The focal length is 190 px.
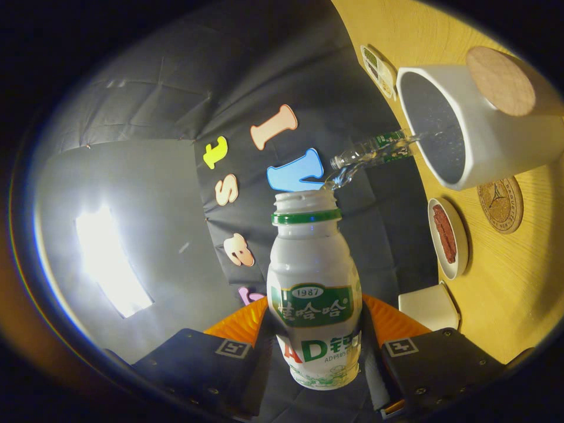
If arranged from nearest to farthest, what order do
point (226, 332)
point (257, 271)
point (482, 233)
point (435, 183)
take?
point (226, 332), point (482, 233), point (435, 183), point (257, 271)

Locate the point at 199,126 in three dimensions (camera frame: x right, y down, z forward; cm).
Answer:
(-57.0, -63.2, 106.8)

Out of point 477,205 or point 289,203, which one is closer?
point 289,203

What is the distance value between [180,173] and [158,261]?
801 millimetres

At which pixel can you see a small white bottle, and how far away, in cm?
(314, 288), 8.8 cm

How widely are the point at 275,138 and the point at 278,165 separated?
16.0cm

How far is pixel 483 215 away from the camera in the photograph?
4.84 inches

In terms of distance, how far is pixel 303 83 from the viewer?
28.58 inches

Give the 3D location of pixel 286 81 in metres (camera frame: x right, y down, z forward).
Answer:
(-0.021, -0.724, 0.739)

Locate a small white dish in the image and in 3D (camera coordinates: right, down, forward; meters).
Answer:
(448,237), at (0.282, 0.050, 0.237)

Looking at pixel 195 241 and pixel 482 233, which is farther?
pixel 195 241

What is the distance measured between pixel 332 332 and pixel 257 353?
0.146 feet

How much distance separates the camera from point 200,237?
1379 mm

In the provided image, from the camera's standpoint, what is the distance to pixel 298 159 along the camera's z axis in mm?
835

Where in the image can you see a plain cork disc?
(500, 80)

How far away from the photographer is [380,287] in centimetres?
67.1

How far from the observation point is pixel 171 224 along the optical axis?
1.325 meters

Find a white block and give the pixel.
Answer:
(429, 306)

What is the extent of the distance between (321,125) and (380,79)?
17.32 inches

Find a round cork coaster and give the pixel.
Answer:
(500,205)

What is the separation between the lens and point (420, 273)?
571 mm

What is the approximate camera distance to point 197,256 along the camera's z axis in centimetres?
138.5

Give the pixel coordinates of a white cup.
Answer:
[503, 144]
